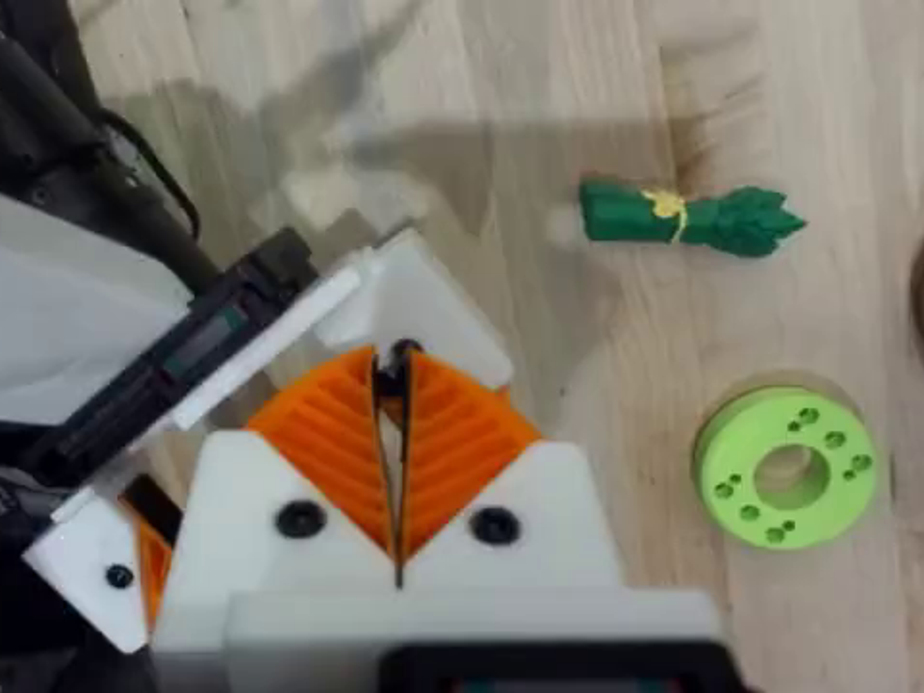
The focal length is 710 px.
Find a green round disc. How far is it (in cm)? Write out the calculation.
Location: (784, 459)
Edges: (706, 507), (863, 429)
Size in the image = sqrt((863 - 706)^2 + (507 - 429)^2) = 175 px
Physical size ≈ 8.6 cm
Depth = focal length * physical size / size in the image = 710 * 8.6 / 175 = 34.9 cm
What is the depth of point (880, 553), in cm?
39.4
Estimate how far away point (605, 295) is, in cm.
37.7
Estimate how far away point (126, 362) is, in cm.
19.6
